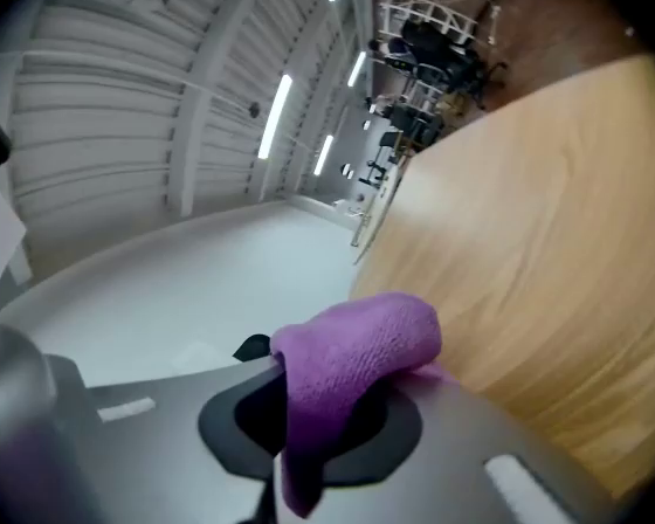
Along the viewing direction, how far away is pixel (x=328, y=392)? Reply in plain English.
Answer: About 68mm from the camera.
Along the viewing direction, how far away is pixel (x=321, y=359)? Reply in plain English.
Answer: About 74mm from the camera.
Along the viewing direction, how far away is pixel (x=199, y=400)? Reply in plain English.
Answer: About 47mm from the camera.
